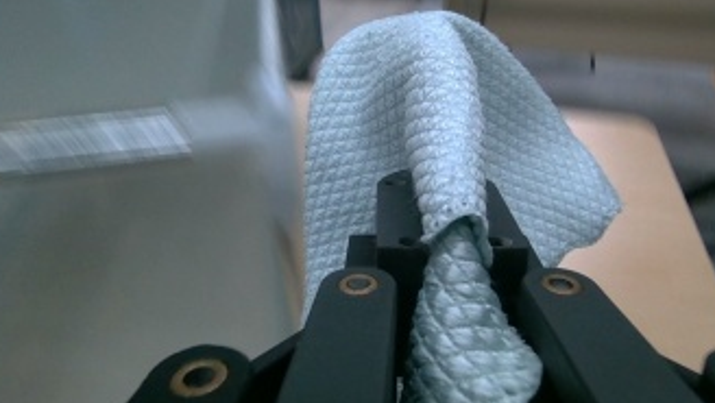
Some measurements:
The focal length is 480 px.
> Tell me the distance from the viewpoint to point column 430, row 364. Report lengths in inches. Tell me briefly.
The camera sees point column 430, row 364 at a depth of 3 inches.
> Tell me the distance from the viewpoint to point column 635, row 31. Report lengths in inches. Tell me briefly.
The camera sees point column 635, row 31 at a depth of 56 inches.
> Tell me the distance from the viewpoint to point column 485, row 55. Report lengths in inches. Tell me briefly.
The camera sees point column 485, row 55 at a depth of 5 inches.
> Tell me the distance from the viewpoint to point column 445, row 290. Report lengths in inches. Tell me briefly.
The camera sees point column 445, row 290 at a depth of 3 inches.
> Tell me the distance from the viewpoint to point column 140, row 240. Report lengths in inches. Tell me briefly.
The camera sees point column 140, row 240 at a depth of 15 inches.
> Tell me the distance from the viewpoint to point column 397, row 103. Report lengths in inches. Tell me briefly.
The camera sees point column 397, row 103 at a depth of 5 inches.
